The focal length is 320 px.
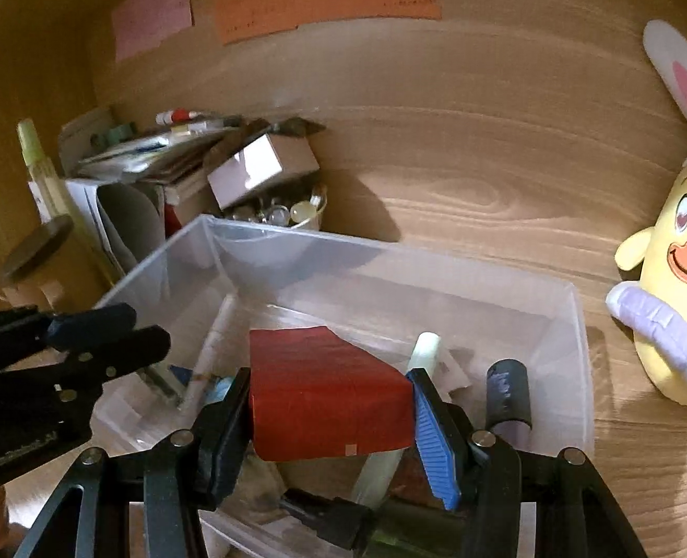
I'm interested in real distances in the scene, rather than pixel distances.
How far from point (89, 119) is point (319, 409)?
44.9cm

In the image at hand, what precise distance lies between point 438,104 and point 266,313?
0.218m

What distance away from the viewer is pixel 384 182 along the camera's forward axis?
0.285 m

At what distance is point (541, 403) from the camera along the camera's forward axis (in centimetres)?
14.0

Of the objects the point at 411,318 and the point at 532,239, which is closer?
the point at 411,318

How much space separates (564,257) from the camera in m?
0.253

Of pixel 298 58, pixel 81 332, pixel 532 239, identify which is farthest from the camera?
pixel 532 239

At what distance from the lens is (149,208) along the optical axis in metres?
0.238

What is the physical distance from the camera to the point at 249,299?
259 mm

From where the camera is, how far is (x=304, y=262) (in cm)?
21.1

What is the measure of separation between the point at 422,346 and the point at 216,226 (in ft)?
0.545

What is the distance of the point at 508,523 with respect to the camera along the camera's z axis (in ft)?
0.145

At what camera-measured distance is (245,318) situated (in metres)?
0.246

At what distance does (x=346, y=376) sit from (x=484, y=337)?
117 mm

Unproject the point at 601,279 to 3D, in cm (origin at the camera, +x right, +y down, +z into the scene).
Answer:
(25.4, -0.4, 24.3)

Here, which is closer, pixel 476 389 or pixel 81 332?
pixel 81 332

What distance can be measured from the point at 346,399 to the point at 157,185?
9.67 inches

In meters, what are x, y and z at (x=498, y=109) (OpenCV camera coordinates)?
(0.123, -0.134, 0.207)

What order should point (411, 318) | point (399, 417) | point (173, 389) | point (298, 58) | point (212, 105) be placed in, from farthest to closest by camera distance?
1. point (212, 105)
2. point (298, 58)
3. point (411, 318)
4. point (173, 389)
5. point (399, 417)

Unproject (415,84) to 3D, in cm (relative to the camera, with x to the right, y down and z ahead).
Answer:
(5.9, -15.6, 22.1)

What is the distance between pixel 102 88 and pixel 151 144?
0.266 meters

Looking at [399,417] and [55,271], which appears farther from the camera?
[55,271]

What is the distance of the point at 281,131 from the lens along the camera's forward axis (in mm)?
244
